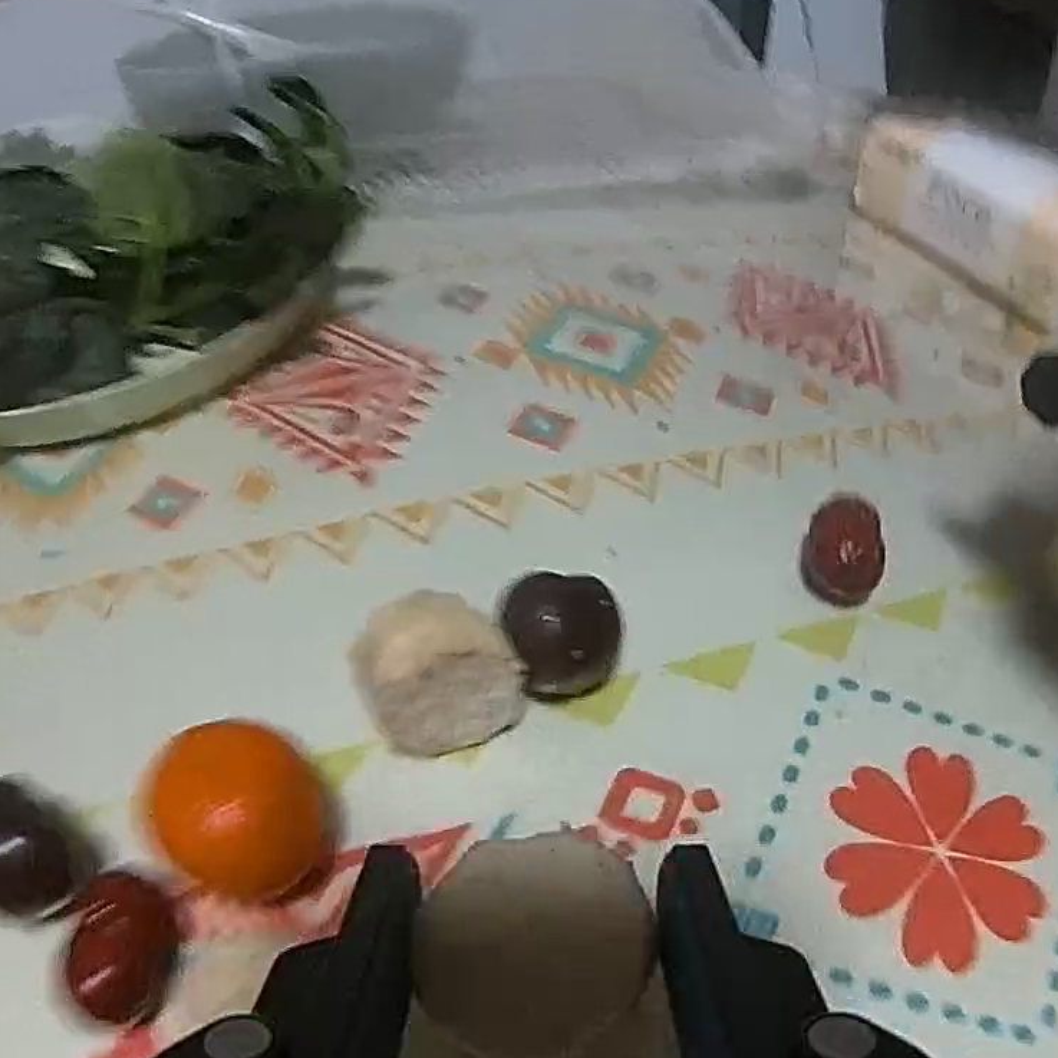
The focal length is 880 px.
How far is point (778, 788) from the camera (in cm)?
18.3
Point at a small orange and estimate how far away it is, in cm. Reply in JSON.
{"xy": [233, 793], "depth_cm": 14.4}
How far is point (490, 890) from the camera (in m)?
0.113
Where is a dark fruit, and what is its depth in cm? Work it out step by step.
Position in the image: (560, 623)
Endpoints: (543, 571), (587, 692)
Span in the image = sqrt((587 - 543)**2 + (692 - 571)**2) = 129 px
Actual span ~ 2.8 cm
Depth = focal length * actual span / span in the image = 880 * 2.8 / 129 = 19.1 cm
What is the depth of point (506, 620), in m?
0.184
